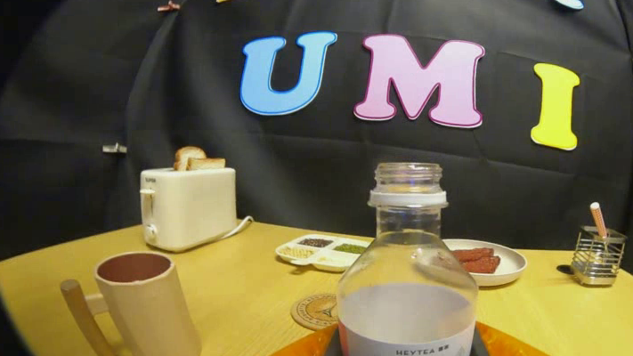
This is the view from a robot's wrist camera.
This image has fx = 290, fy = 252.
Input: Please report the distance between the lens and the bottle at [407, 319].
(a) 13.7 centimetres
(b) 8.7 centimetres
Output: (b) 8.7 centimetres
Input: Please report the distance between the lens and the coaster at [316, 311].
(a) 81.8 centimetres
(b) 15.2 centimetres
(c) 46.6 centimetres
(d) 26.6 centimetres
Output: (d) 26.6 centimetres
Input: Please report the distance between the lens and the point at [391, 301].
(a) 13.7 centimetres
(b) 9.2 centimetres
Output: (b) 9.2 centimetres
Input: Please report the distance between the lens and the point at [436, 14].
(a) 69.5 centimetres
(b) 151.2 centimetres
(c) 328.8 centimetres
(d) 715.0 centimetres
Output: (a) 69.5 centimetres
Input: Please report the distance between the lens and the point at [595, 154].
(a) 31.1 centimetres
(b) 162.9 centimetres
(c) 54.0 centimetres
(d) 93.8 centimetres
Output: (c) 54.0 centimetres
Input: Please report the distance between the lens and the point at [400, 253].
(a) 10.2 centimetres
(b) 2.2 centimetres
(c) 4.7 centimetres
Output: (a) 10.2 centimetres
